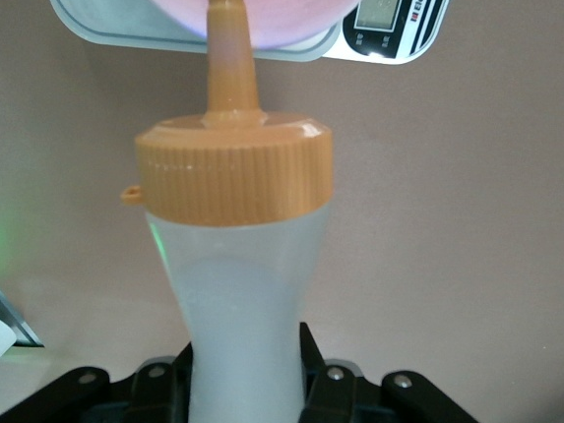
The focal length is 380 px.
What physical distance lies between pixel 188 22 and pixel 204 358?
14.2 cm

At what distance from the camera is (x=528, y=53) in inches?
8.77

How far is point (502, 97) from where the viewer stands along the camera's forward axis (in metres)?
0.244

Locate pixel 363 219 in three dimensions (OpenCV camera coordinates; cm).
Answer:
(7.2, 0.7, 33.4)

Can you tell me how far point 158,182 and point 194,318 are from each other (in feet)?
0.142

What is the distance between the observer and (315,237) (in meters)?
0.309

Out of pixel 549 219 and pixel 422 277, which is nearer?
pixel 549 219

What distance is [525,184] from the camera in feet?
0.965

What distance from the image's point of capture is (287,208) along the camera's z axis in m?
0.084

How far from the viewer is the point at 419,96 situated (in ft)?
0.813

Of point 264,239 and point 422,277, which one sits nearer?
point 264,239

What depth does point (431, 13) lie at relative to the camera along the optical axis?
0.632 ft

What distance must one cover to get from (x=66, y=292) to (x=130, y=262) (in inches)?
4.86

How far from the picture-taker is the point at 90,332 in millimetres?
538

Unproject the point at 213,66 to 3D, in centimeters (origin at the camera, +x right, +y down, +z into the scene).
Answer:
(-1.8, -3.7, 9.6)

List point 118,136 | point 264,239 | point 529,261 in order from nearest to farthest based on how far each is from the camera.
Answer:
point 264,239, point 118,136, point 529,261

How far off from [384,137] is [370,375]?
0.426 m
